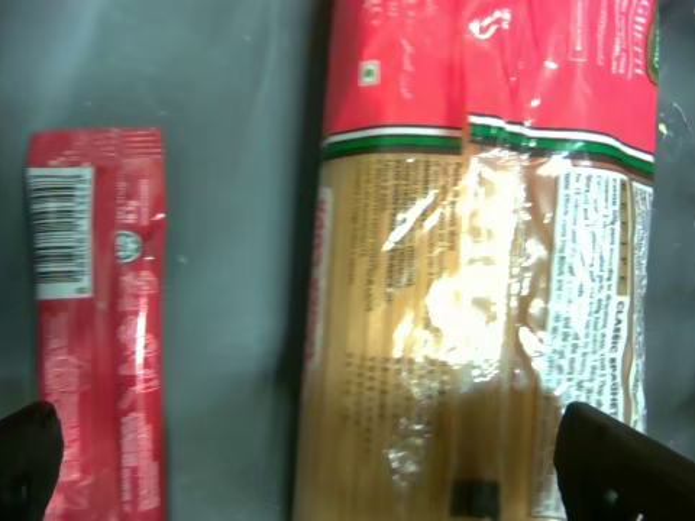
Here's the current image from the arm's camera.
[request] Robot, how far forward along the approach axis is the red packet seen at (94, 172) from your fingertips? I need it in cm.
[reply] 4.0 cm
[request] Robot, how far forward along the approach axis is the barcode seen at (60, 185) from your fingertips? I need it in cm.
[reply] 3.7 cm
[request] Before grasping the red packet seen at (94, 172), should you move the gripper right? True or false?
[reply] False
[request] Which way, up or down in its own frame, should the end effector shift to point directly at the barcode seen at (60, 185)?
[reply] Up
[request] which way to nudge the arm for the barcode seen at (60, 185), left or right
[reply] Left
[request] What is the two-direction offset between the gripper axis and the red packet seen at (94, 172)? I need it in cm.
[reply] 4.9 cm to the left and 4.2 cm up
